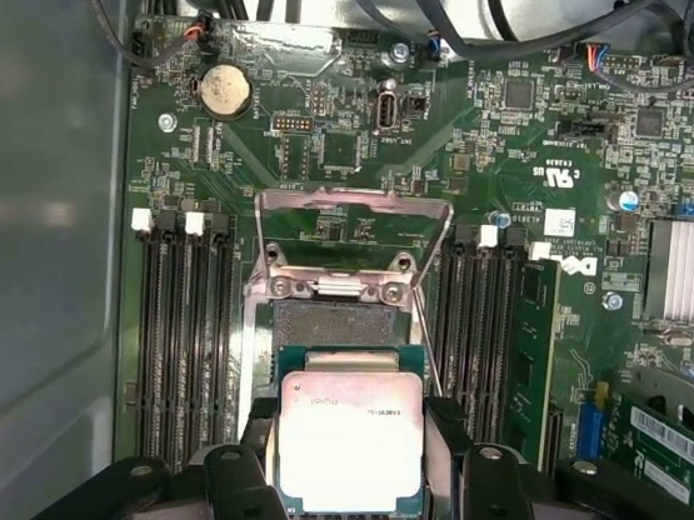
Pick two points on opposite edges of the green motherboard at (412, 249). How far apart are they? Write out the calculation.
Actual size ≈ 22.6 cm
Endpoints: (123, 241), (647, 257)
Size in pixels = √((647 − 123)² + (257 − 241)²) = 524 px
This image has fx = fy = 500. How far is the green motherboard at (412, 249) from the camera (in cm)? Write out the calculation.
Depth = focal length × actual size ÷ size in pixels = 500 × 22.6 ÷ 524 = 21.6 cm
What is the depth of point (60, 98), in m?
0.154
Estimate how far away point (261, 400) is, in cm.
14.9
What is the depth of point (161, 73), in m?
0.205
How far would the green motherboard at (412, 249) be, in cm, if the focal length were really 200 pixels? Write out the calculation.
Depth = focal length × actual size ÷ size in pixels = 200 × 22.6 ÷ 524 = 8.6 cm
